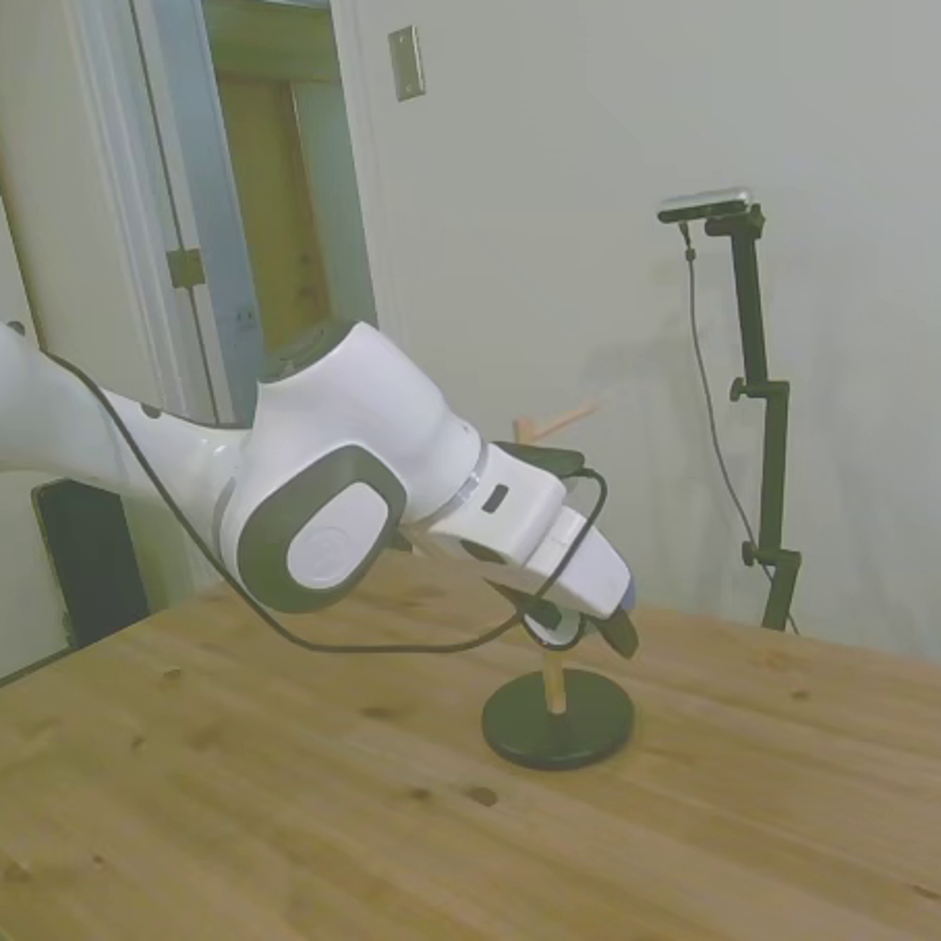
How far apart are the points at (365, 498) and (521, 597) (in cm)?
24.3
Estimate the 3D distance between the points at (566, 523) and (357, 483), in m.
0.139
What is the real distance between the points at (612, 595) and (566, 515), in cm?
6.3
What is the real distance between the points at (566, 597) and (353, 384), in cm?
20.9
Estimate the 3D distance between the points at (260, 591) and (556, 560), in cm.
18.3
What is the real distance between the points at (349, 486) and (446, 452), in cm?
7.6
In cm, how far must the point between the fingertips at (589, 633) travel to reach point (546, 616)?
4.2
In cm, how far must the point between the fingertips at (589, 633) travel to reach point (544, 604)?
4.6
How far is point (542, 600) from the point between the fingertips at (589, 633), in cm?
4.8
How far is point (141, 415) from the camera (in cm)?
53.5
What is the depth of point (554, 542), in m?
0.519
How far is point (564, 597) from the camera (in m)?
0.559
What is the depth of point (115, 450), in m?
0.524
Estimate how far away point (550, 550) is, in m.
0.517
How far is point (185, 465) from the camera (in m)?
0.557
